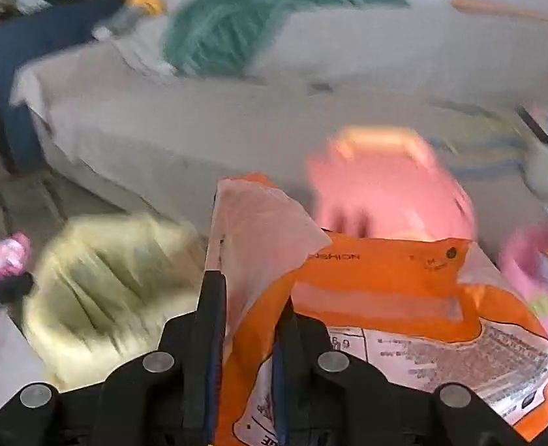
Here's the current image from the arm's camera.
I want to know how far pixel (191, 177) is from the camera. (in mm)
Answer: 1057 mm
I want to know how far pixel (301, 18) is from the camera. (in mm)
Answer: 1306 mm
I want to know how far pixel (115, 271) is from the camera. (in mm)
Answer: 540 mm
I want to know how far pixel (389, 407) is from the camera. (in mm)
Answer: 68 mm
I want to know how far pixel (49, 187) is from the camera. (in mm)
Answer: 1544 mm
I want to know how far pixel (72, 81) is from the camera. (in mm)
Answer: 1688 mm
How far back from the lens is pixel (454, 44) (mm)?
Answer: 1038 mm
